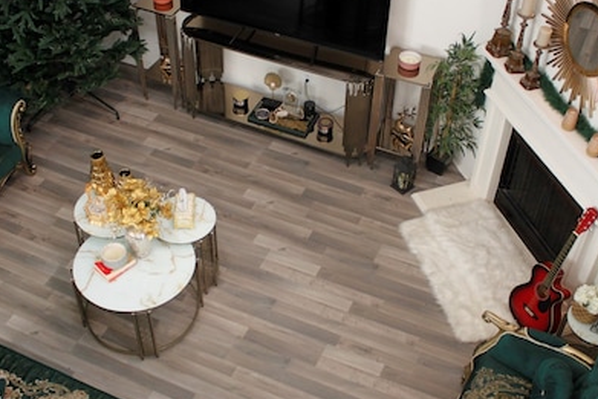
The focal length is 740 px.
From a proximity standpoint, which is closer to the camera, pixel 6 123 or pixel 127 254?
pixel 127 254

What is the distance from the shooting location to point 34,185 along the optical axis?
16.1 ft

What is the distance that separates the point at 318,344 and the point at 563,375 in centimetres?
134

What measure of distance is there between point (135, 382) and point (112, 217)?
0.88 metres

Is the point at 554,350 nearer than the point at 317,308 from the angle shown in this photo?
Yes

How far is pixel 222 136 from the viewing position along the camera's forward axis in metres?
5.40

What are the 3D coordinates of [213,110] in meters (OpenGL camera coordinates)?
(-0.64, 0.66, -5.53)

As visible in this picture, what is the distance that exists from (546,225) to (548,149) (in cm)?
55

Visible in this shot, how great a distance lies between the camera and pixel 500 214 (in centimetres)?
483

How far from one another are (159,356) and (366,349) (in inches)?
43.9

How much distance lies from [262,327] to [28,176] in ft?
6.66

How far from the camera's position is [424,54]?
16.0 feet

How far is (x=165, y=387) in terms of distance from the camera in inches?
151

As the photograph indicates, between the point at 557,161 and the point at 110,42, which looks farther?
the point at 110,42

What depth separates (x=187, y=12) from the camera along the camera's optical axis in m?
5.26

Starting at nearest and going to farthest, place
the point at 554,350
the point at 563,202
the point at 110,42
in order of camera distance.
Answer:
the point at 554,350 → the point at 563,202 → the point at 110,42

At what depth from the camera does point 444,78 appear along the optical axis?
15.4 feet

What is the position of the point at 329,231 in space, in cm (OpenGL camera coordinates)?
(19, -20, -470)

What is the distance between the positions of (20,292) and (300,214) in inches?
69.5

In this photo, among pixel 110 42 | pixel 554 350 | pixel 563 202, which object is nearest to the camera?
pixel 554 350

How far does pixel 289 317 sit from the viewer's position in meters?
4.19

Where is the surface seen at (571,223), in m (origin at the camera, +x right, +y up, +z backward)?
(1.50, -0.14, -4.16)

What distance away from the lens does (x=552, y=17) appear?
396 centimetres
